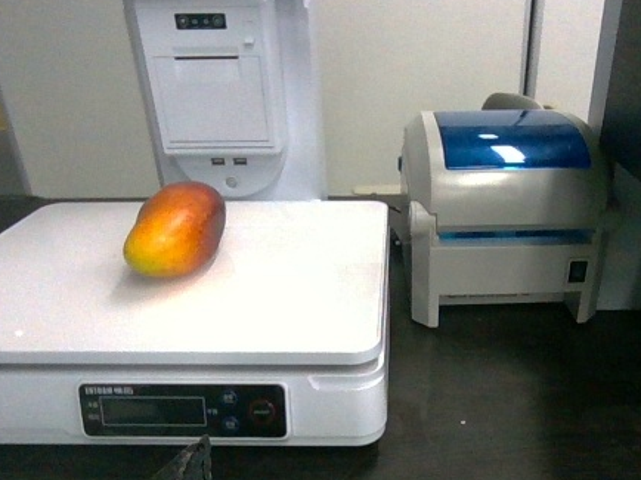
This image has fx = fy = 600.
> What distance is the mango at x=176, y=229 from the robot's fingertips?
1: 37.8 centimeters
2: 64.1 centimeters
1: 37.8 centimeters
